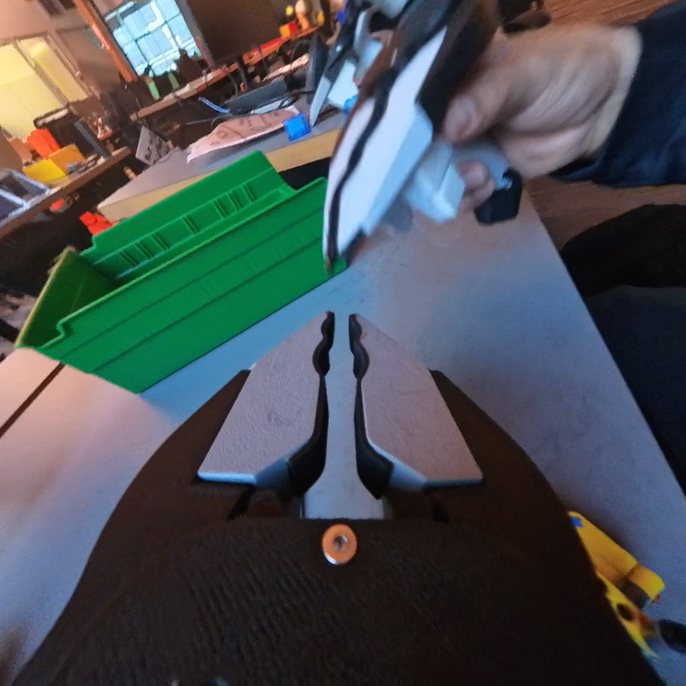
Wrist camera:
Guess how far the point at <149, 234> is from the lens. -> 38.1 centimeters
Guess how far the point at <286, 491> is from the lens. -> 7.0 centimeters
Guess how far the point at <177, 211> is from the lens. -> 38.4 centimeters
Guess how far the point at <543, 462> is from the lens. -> 15.9 centimeters
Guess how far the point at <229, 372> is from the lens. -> 28.2 centimeters
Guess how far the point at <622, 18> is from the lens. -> 258.9 centimeters
